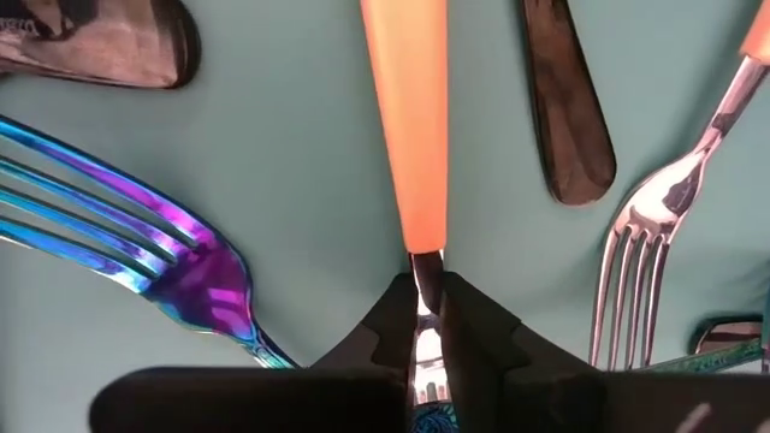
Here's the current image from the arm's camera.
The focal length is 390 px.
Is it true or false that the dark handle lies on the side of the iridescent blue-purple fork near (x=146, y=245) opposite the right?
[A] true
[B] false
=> [B]
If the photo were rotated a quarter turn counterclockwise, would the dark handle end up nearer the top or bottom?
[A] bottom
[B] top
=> [B]
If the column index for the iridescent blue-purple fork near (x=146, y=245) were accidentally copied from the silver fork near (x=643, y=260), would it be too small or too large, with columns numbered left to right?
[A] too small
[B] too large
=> [B]
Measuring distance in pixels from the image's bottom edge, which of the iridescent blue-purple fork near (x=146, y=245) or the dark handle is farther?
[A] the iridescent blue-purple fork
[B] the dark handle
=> [B]
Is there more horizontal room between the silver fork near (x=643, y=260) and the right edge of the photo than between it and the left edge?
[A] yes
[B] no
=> [B]
